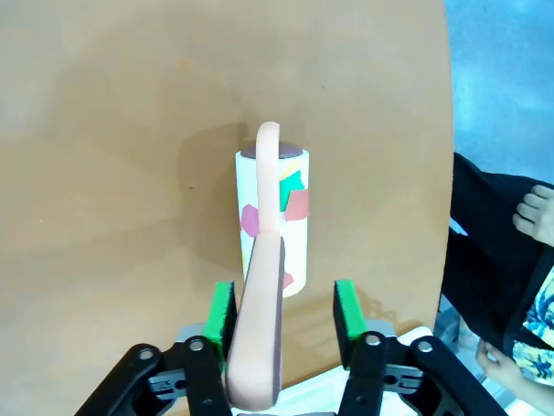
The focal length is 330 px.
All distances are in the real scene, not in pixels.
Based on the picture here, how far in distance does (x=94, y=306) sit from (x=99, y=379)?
0.287 ft

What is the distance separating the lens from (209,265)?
24.9 centimetres

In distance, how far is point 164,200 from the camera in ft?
0.723

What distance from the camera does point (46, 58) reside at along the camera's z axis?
15.8cm

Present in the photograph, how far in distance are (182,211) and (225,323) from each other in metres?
0.128

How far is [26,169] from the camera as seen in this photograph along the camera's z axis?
0.577 ft

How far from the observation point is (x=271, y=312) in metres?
0.117

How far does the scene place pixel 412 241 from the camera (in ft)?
1.053

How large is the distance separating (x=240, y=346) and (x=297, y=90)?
0.599 feet

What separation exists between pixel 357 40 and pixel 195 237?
194 mm

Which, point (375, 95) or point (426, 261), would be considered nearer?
point (375, 95)

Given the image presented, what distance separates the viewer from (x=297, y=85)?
0.741 ft

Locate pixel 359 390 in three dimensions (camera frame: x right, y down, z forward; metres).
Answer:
(0.022, 0.049, 0.078)

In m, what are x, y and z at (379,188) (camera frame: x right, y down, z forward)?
(0.091, -0.017, 0.282)

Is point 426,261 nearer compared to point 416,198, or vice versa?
point 416,198

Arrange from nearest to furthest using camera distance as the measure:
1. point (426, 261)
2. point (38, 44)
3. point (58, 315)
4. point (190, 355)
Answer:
point (190, 355)
point (38, 44)
point (58, 315)
point (426, 261)

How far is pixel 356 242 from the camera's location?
293mm

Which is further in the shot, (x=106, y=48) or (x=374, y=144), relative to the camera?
(x=374, y=144)

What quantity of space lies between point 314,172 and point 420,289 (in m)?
0.209

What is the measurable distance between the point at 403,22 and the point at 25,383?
47.8 cm

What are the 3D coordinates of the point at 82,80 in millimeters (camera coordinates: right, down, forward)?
(-123, -80, 174)

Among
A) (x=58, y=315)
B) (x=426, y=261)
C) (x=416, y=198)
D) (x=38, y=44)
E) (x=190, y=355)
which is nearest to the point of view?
(x=190, y=355)

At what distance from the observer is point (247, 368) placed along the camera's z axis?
9.4cm
